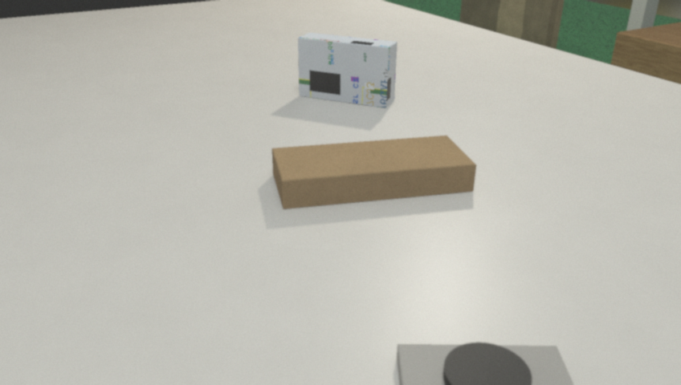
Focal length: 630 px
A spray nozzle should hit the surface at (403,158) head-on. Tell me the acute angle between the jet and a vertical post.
0°.

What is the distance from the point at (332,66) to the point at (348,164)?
24cm.

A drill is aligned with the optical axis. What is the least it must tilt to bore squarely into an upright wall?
27°.

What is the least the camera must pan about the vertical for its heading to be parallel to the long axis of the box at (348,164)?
77°.

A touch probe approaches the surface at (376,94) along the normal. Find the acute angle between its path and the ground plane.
0°.

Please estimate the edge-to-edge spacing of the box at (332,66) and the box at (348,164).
15cm.

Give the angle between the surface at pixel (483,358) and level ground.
0°.

